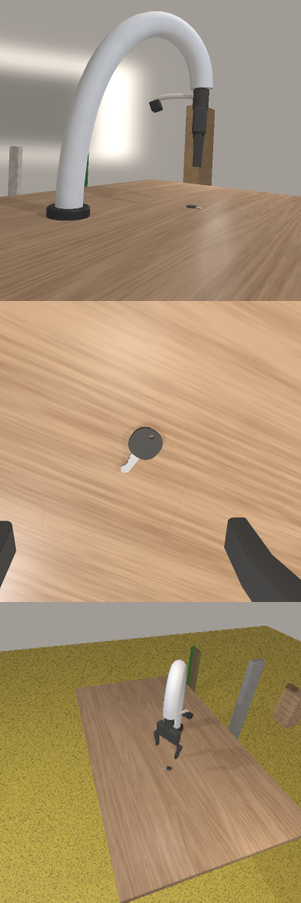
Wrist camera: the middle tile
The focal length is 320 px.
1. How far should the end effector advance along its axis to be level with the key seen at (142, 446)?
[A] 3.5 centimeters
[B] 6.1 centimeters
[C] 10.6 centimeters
[C] 10.6 centimeters
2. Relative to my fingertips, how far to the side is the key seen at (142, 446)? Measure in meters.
0.019 meters to the right
